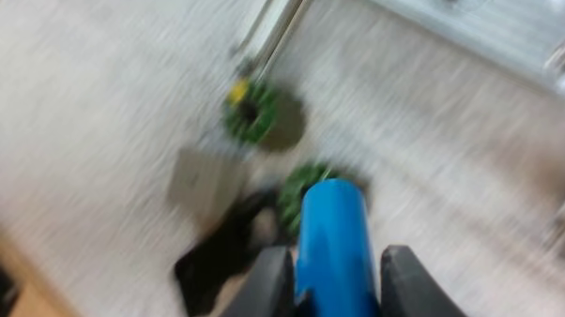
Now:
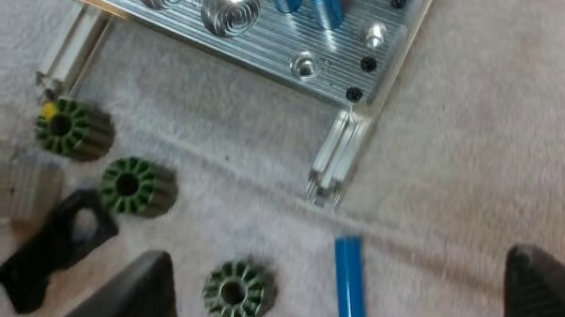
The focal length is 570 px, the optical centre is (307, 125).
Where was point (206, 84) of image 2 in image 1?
[421, 70]
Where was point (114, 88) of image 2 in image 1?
[312, 67]
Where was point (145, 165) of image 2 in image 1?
[334, 171]
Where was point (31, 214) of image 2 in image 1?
[211, 207]
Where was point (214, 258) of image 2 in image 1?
hidden
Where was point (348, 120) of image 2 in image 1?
out of view
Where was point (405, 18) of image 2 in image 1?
out of view
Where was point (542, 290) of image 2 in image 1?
on the gripper
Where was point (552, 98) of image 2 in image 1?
out of view
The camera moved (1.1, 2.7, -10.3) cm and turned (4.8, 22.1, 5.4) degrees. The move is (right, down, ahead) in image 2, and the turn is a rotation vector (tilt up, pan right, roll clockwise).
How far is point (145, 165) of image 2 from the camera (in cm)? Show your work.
In image 1: (334, 171)
Lens distortion: small
Corrected for the turn = (334, 171) rotated by (-4.8, -22.1, -5.4) degrees = (113, 232)
Disparity in y = 232 - 165 = 67 px
Pixels from centre = 232 - 125 = 107 px
Depth = (focal length * move down - pixels from centre * move ahead) / disparity = (570 * 2.7 - 107 * (-10.3)) / 67 = (1539 - (-1102.1)) / 67 = 2641.1 / 67 = 39.4 cm
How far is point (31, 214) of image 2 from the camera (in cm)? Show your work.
In image 1: (211, 207)
Lens distortion: small
Corrected for the turn = (211, 207) rotated by (-4.8, -22.1, -5.4) degrees = (-36, 296)
Disparity in y = 296 - 214 = 82 px
Pixels from centre = 296 - 125 = 171 px
Depth = (focal length * move down - pixels from centre * move ahead) / disparity = (570 * 2.7 - 171 * (-10.3)) / 82 = (1539 - (-1761.3)) / 82 = 3300.3 / 82 = 40.2 cm
